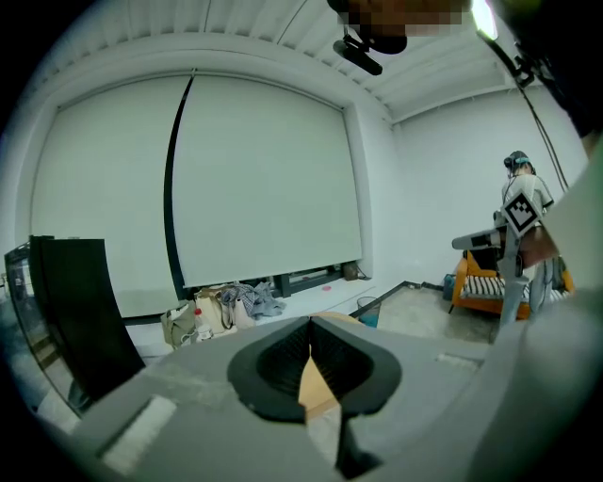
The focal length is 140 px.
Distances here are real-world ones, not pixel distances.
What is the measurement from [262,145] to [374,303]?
5.847 feet

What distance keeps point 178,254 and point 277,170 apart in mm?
995

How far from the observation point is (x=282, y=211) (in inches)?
44.38

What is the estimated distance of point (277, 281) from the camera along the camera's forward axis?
1.230 meters

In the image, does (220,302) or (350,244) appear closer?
(220,302)

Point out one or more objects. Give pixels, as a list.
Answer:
- tabletop (316, 384)

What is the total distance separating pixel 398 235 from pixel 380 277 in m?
0.623

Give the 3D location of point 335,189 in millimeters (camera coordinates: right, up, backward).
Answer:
(333, 529, -1348)

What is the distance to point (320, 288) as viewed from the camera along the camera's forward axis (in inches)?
53.63

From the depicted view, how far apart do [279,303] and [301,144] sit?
138.5 centimetres

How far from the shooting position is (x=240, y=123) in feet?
2.938

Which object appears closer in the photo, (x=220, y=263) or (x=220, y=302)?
(x=220, y=302)

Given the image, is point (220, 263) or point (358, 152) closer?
point (220, 263)

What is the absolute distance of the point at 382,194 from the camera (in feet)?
4.767

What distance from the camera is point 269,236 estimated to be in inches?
43.48

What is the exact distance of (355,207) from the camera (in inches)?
57.98

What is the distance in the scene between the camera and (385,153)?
1517 millimetres

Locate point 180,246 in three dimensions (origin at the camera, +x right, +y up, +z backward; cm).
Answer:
(-87.3, -2.6, -83.2)
